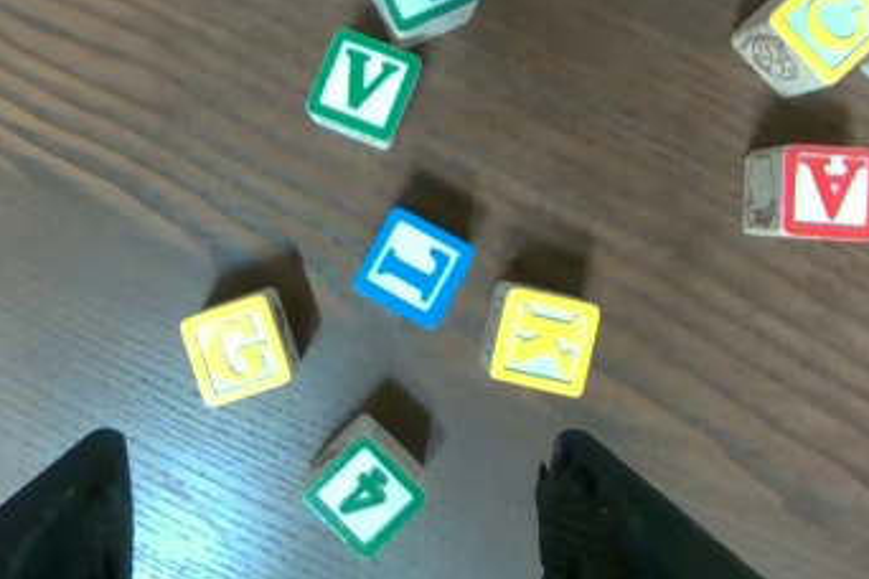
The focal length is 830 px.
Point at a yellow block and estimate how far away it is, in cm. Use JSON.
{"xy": [240, 346], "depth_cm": 26.8}
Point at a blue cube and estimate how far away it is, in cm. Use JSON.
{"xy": [415, 265], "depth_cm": 26.5}
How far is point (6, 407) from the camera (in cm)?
30.2
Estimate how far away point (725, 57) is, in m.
0.292
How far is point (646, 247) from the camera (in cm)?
29.1
